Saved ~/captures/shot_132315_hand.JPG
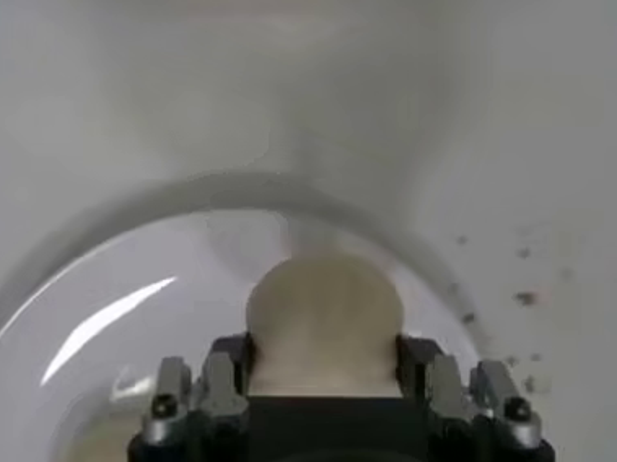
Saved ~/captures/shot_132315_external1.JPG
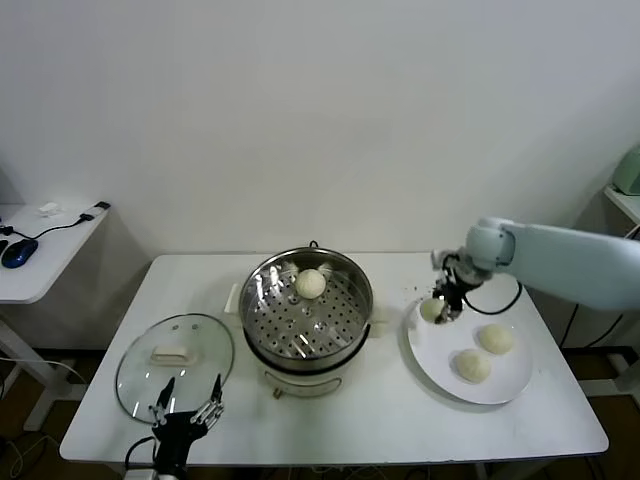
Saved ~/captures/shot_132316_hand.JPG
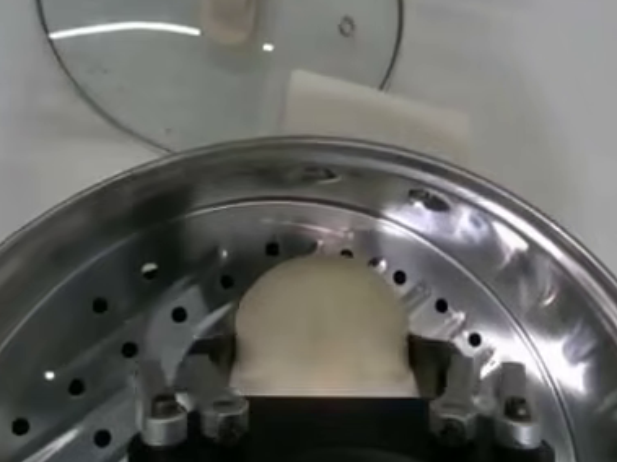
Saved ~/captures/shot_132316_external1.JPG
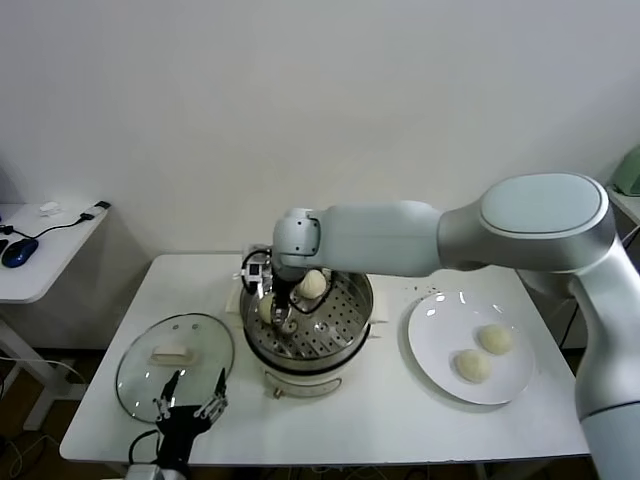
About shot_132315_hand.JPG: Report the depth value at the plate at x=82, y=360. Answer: 0.337 m.
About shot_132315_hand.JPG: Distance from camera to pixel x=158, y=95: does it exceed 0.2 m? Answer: Yes.
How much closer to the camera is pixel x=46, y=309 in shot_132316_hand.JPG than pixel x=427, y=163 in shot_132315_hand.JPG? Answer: 0.159 m.
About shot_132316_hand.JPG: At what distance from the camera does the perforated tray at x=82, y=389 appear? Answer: 0.242 m.
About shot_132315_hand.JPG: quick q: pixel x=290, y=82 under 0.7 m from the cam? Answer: Yes.
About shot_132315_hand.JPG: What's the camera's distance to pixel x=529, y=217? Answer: 0.409 m.
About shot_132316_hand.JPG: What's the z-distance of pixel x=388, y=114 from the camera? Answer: 0.221 m.
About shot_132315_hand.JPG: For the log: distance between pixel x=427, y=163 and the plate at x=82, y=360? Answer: 0.272 m.
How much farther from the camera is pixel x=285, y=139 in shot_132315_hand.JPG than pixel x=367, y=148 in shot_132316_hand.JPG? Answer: 0.148 m.
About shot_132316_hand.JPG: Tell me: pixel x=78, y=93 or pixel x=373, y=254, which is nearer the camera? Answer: Pixel x=373, y=254.
